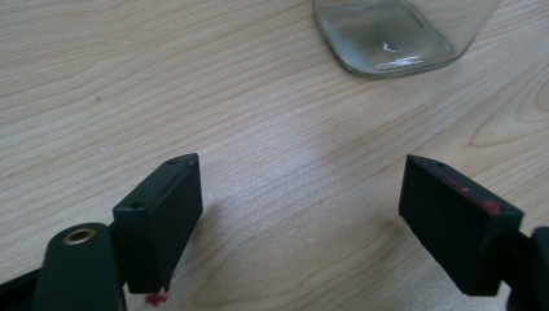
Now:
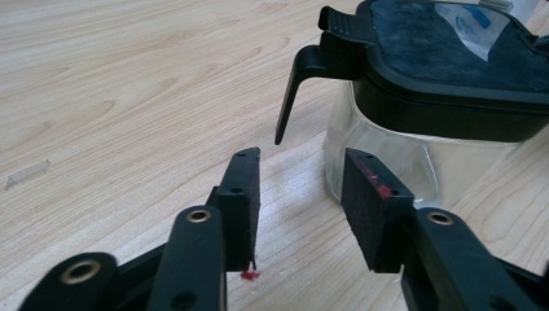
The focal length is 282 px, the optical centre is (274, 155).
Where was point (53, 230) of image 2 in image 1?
[180, 28]
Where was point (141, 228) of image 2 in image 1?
[258, 34]
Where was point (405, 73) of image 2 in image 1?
moved
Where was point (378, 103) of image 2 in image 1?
moved
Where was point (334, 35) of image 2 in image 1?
moved
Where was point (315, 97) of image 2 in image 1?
out of view
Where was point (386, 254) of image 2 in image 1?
on the gripper
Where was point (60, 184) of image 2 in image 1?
[180, 0]
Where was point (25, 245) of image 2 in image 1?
[159, 36]
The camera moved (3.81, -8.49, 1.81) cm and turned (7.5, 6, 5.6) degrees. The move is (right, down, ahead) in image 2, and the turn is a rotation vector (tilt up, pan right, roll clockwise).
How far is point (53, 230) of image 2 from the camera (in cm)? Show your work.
Same point in image 1: (180, 28)
Lens distortion: small
Without the rotation = (180, 28) rotated by (-7.5, -6, -5.6) degrees = (141, 77)
Shift in y = 77 - 230 = -153 px
Pixels from centre = 77 - 155 = -78 px
Depth = (focal length * move down - pixels from centre * move ahead) / shift = (282 * (-8.49) - (-78) * 1.81) / (-153) = (-2394.18 - (-141.18)) / (-153) = -2253 / (-153) = 14.7 cm
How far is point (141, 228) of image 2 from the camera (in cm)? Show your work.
Same point in image 1: (258, 34)
Lens distortion: small
Without the rotation = (258, 34) rotated by (-7.5, -6, -5.6) degrees = (220, 78)
Shift in y = 78 - 228 = -150 px
Pixels from centre = 78 - 155 = -77 px
Depth = (focal length * move down - pixels from centre * move ahead) / shift = (282 * (-8.49) - (-77) * 1.81) / (-150) = (-2394.18 - (-139.37)) / (-150) = -2254.81 / (-150) = 15.0 cm
